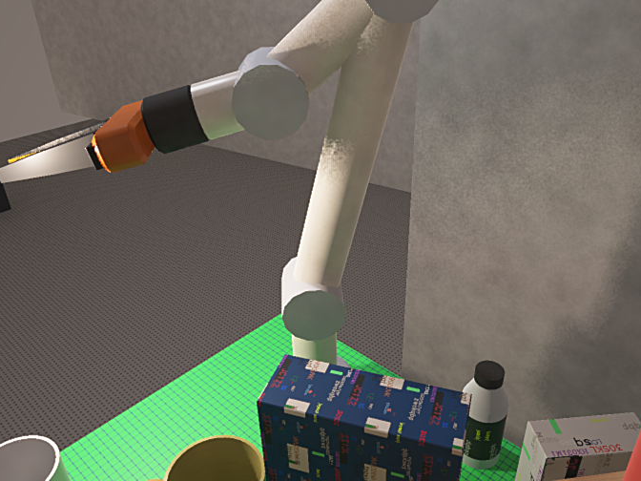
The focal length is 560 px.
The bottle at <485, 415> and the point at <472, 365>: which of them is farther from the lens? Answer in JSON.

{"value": "point at <472, 365>"}

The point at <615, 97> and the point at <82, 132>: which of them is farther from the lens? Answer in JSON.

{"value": "point at <615, 97>"}

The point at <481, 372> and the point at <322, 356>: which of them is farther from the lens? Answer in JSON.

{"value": "point at <322, 356>"}

